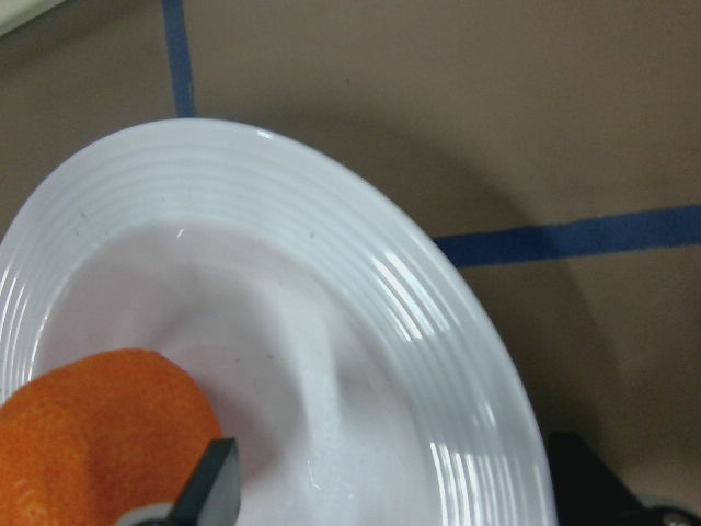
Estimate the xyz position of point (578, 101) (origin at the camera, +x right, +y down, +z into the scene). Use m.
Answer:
(0.060, -0.043, 0.136)

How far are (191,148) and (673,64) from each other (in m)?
0.132

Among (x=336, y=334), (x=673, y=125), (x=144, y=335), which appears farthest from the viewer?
(x=144, y=335)

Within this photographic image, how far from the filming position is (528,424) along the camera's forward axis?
0.120 meters

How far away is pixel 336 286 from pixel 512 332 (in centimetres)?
5.4

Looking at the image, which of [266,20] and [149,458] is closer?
[149,458]

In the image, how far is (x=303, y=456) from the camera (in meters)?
0.178

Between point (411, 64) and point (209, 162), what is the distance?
0.222 feet

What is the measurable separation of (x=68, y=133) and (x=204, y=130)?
11.1 centimetres

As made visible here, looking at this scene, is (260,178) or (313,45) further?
(313,45)

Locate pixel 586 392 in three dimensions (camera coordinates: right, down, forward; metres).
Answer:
(0.065, 0.036, 0.142)

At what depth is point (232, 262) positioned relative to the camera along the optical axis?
0.547ft

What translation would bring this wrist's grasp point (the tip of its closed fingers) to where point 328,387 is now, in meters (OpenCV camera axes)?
(-0.020, -0.016, 0.009)

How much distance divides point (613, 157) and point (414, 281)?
63 millimetres

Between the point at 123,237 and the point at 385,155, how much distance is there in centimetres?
9.4

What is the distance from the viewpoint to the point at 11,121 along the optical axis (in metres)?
0.239

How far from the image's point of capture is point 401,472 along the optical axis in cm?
15.2

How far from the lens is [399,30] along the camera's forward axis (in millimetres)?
155

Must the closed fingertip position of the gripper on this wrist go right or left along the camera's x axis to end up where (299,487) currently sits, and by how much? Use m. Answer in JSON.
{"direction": "left", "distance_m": 0.031}

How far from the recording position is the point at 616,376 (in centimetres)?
13.8

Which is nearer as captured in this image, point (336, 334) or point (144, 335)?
point (336, 334)

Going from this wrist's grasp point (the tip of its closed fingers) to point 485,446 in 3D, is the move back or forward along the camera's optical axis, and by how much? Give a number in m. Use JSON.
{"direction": "back", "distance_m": 0.033}

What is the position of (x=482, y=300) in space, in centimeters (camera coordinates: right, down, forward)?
(3.9, 1.1, 15.2)

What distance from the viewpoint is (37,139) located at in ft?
0.760

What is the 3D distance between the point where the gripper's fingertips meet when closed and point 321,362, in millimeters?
34

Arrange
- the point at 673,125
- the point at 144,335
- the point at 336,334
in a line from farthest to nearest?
1. the point at 144,335
2. the point at 336,334
3. the point at 673,125

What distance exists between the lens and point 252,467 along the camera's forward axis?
0.188 m
